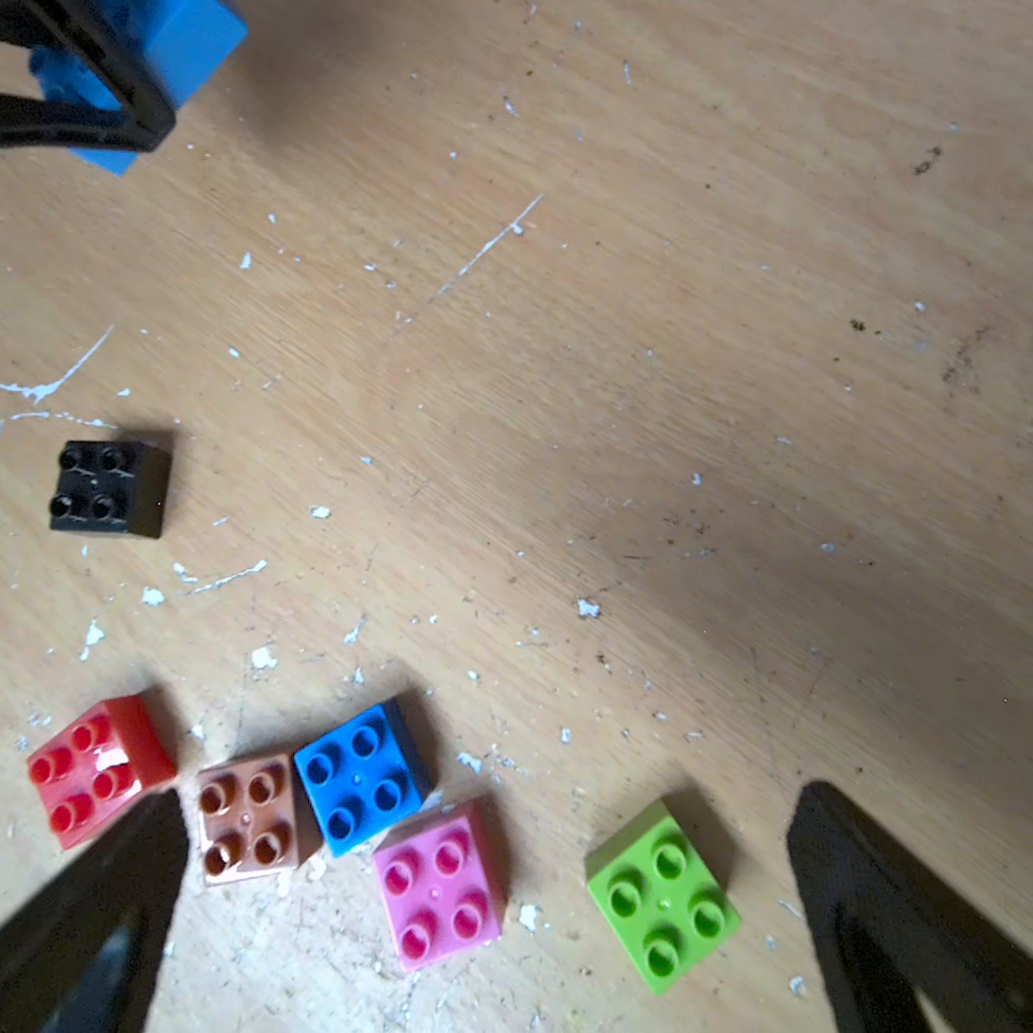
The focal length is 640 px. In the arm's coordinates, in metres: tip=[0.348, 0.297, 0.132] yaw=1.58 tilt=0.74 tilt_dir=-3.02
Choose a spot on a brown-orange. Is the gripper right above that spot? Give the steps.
Brown-orange: at (249, 817)
Going straight down, the gripper lands at: (513, 728)
Error right in the image ≈ -0.082 m
Error up in the image ≈ -0.023 m
Image right, in the arm's axes = (cos(yaw), sin(yaw)) = (cos(1.58), sin(1.58)) = (-0.009, 1.000)
Image up, in the arm's axes = (-sin(yaw), cos(yaw)) = (-1.000, -0.009)
Move = error right × image right + error up × image up = -0.082 × (-0.009, 1.000) + (-0.023) × (-1.000, -0.009) = (0.024, -0.082) m
Goal = tip + move = (0.348, 0.297) + (0.024, -0.082) = (0.372, 0.215) m
Length of the move = √(0.024² + (-0.082)²) = 0.085 m
Lined up (within 0.02 m)? 0.085 ≥ 0.02, so no
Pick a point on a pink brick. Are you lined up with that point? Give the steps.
Pink brick: at (442, 880)
Going straight down, the gripper lands at: (513, 728)
Error right in the image ≈ -0.020 m
Error up in the image ≈ -0.038 m
Image right, in the arm's axes = (cos(yaw), sin(yaw)) = (cos(1.58), sin(1.58)) = (-0.009, 1.000)
Image up, in the arm's axes = (-sin(yaw), cos(yaw)) = (-1.000, -0.009)
Move = error right × image right + error up × image up = -0.020 × (-0.009, 1.000) + (-0.038) × (-1.000, -0.009) = (0.038, -0.020) m
Goal = tip + move = (0.348, 0.297) + (0.038, -0.020) = (0.386, 0.277) m
Length of the move = √(0.038² + (-0.020)²) = 0.043 m
Lined up (within 0.02 m)? 0.043 ≥ 0.02, so no
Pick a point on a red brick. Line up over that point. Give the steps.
Red brick: at (97, 769)
Going straight down, the gripper lands at: (513, 728)
Error right in the image ≈ -0.135 m
Error up in the image ≈ -0.012 m
Image right, in the arm's axes = (cos(yaw), sin(yaw)) = (cos(1.58), sin(1.58)) = (-0.009, 1.000)
Image up, in the arm's axes = (-sin(yaw), cos(yaw)) = (-1.000, -0.009)
Move = error right × image right + error up × image up = -0.135 × (-0.009, 1.000) + (-0.012) × (-1.000, -0.009) = (0.013, -0.135) m
Goal = tip + move = (0.348, 0.297) + (0.013, -0.135) = (0.361, 0.162) m
Length of the move = √(0.013² + (-0.135)²) = 0.136 m
Lined up before moving (within 0.02 m)? 0.136 ≥ 0.02, so no
